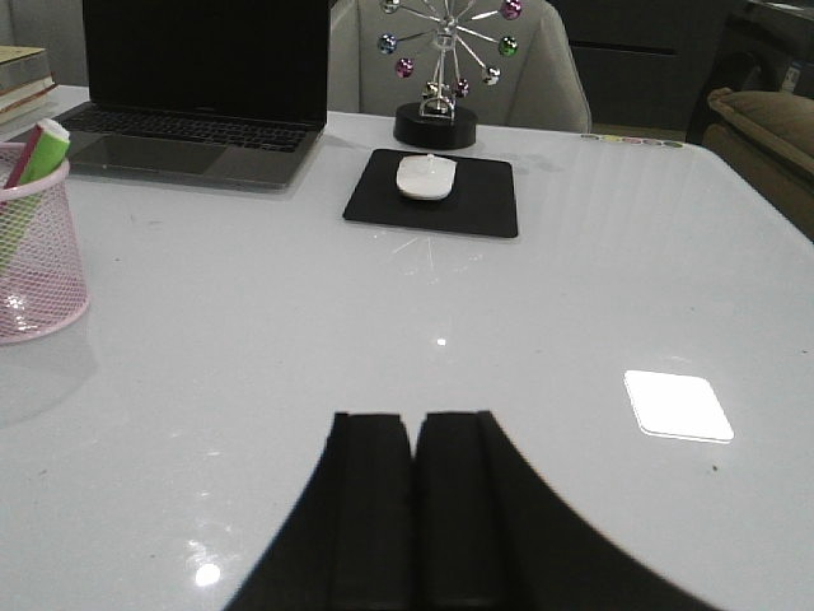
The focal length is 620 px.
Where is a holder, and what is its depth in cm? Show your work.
Position in the image: (43, 292)
Opposite edges: (44, 177), (44, 334)
Apparent span = 334 - 177 = 157 px
True span: about 10.0 cm
Depth = focal length * true span / apparent span = 620 * 10.0 / 157 = 39.5 cm
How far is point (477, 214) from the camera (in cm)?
60.6
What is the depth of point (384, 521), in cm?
8.5
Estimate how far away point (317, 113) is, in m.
0.79
